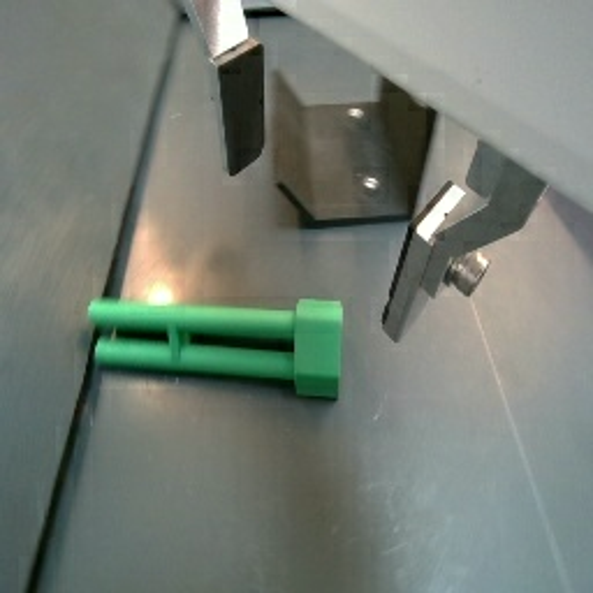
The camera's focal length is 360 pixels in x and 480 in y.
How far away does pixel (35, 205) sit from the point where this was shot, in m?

Roughly 0.233 m.

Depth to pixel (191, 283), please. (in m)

Depth: 0.259 m.

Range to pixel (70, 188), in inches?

Roughly 10.1 in.

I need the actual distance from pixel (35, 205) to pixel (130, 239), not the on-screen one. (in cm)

Estimated: 6.4 cm.

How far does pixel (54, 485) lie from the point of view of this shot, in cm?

The camera is 18.8 cm from pixel (54, 485).

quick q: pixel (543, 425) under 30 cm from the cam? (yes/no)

yes

